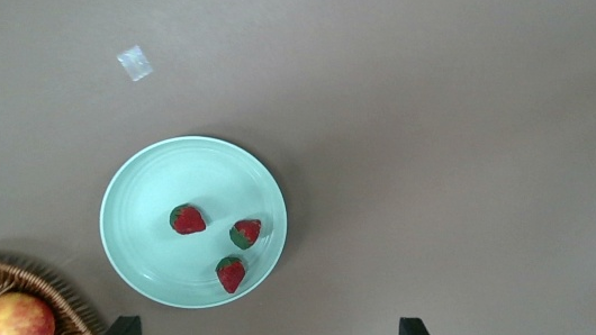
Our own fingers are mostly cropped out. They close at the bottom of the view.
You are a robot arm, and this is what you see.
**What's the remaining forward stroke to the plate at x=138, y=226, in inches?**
12.4

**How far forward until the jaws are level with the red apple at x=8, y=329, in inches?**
9.6

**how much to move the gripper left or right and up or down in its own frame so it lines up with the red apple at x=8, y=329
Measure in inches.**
left by 10.7, down by 4.8

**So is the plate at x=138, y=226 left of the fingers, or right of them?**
left

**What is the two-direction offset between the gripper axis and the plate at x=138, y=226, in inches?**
left by 6.6, down by 1.4

